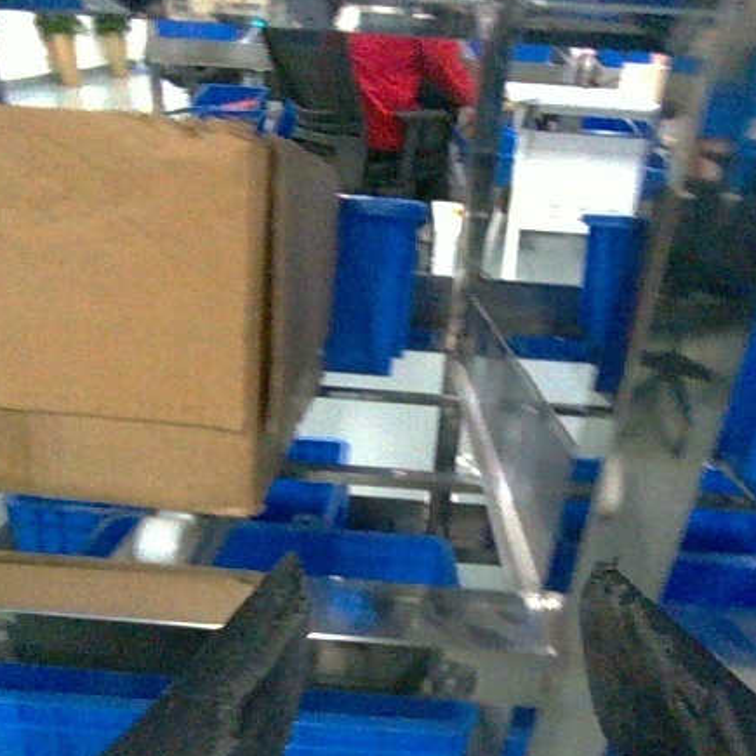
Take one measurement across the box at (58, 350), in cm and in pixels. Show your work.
Real size ≈ 18.7 cm
Endpoints: (46, 494), (78, 113)
Size in pixels = √((78 - 46)² + (494 - 113)²) = 382 px
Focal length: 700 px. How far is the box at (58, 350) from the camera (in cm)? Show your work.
Distance = focal length × real size / size in pixels = 700 × 18.7 / 382 = 34.3 cm
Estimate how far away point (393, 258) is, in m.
0.69
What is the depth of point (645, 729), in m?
0.08
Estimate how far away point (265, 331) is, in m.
0.35
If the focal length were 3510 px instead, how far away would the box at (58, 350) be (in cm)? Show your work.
Distance = focal length × real size / size in pixels = 3510 × 18.7 / 382 = 171.8 cm
